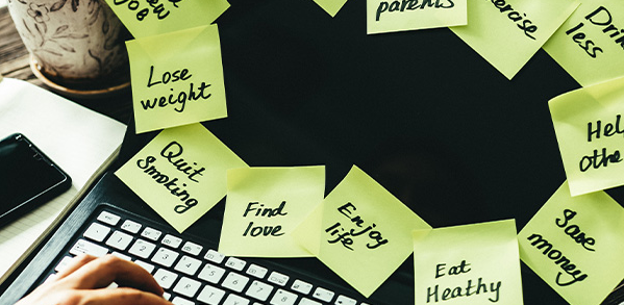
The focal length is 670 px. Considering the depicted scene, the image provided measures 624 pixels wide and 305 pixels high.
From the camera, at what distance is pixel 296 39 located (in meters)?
0.63

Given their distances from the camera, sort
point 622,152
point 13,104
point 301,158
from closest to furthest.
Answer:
point 622,152, point 301,158, point 13,104

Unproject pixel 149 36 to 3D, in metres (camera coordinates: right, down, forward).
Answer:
(-0.16, -0.12, 0.69)

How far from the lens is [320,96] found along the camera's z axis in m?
0.64

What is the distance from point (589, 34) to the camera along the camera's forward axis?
553mm

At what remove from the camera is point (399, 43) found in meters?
0.60

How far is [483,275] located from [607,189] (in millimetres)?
128

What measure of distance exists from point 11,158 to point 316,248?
0.35 m

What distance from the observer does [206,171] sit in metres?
0.69

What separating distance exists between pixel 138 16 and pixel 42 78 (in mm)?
232

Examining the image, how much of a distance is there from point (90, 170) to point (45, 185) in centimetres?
5

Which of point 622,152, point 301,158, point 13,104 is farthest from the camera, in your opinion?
point 13,104

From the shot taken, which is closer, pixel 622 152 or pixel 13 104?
pixel 622 152

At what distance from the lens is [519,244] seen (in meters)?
0.59

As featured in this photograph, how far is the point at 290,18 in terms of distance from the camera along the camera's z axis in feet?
2.08

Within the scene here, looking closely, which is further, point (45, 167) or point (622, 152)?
point (45, 167)

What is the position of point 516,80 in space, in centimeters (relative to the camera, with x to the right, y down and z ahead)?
(17, -6, 57)

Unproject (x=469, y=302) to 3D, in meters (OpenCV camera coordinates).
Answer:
(0.14, 0.13, 0.58)

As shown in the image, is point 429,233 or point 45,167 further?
point 45,167

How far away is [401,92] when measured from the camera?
609 mm

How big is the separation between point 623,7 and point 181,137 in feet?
1.42

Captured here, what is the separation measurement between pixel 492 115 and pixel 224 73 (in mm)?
265

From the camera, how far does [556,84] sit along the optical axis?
1.84ft
